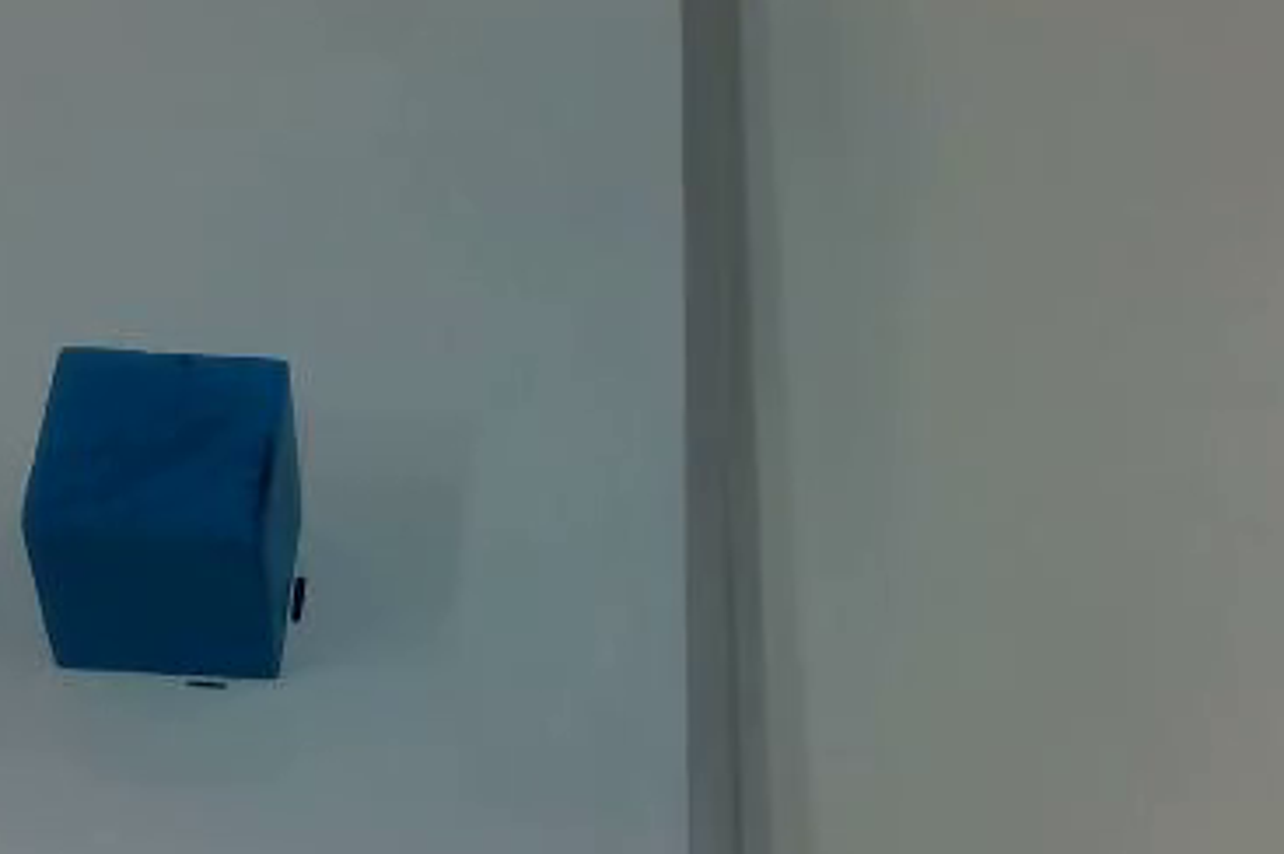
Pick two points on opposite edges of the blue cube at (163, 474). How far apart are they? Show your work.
Physical span ~ 6.7 cm
Opposite edges: (151, 670), (171, 356)
Span in pixels = sqrt((171 - 151)**2 + (670 - 356)**2) = 315 px
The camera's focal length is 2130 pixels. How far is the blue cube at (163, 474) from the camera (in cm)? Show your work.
Depth = focal length * physical span / span in pixels = 2130 * 6.7 / 315 = 45.3 cm
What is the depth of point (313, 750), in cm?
45.0
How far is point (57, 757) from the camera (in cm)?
44.9
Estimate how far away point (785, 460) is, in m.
0.507
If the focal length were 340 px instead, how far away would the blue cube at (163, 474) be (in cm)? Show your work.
Depth = focal length * physical span / span in pixels = 340 * 6.7 / 315 = 7.2 cm
